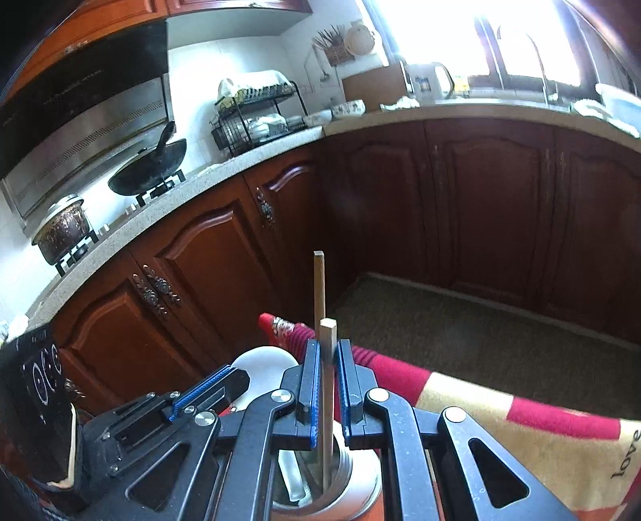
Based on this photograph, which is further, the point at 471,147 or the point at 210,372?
the point at 210,372

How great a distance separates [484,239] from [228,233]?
82.0cm

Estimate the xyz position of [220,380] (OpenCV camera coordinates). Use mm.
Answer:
(-64, 60, 138)

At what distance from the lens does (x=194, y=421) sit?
61 millimetres

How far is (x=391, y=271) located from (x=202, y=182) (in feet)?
2.80

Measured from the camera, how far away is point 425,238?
2.829ft

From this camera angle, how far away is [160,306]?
0.57 m

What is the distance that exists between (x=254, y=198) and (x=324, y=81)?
108.3 centimetres

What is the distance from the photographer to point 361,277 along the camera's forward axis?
4.095 feet

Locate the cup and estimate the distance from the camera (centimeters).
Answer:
(360, 489), 13.2 centimeters

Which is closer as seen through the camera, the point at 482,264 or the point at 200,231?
the point at 200,231

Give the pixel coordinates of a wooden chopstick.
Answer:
(327, 360)

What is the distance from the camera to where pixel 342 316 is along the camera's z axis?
1086 mm

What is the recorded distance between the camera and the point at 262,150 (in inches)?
26.23

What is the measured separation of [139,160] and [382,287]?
1.12 metres

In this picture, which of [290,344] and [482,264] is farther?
[482,264]

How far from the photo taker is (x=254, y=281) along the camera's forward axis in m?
0.79

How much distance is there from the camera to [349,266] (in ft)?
3.80

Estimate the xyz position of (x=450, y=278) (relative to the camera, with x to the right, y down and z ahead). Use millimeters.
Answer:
(509, -25, 894)
